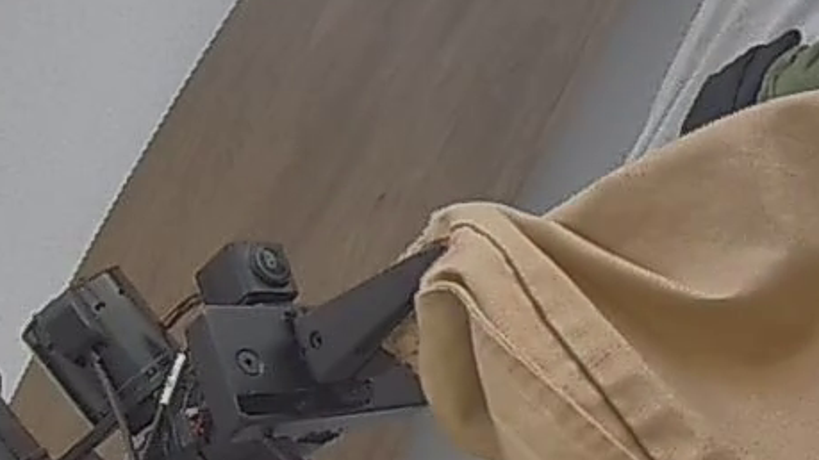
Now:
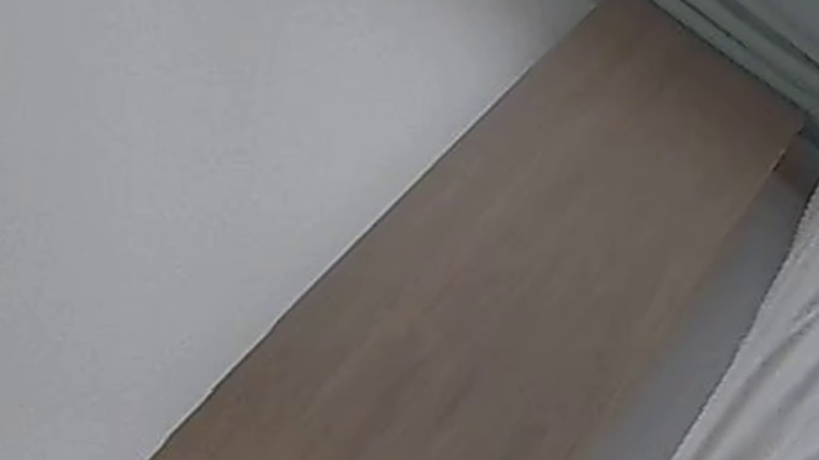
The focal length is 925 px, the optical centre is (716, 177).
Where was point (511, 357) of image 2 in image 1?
out of view
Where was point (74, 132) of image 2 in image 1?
out of view
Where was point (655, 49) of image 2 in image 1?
out of view
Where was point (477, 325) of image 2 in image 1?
out of view
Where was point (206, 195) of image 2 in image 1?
out of view
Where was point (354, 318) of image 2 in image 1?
out of view
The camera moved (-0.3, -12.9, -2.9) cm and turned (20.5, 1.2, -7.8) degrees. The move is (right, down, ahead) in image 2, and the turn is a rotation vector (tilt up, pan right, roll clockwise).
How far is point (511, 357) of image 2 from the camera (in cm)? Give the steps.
Match in image 1: out of view, so can't triangulate
Estimated depth ≈ 115.7 cm
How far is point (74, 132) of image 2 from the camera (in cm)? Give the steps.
Match in image 1: out of view, so can't triangulate
Estimated depth ≈ 105.7 cm
